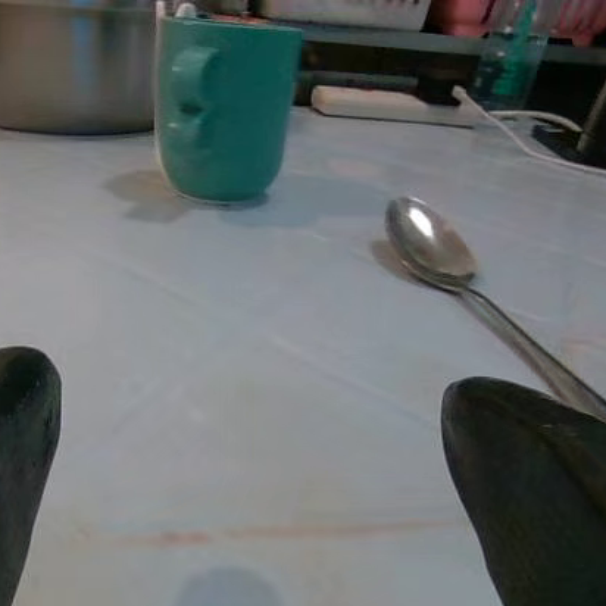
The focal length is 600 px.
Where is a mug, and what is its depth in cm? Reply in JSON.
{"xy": [225, 106], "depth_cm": 30.7}
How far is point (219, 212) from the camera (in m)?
0.34
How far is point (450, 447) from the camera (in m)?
0.10
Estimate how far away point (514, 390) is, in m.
0.09
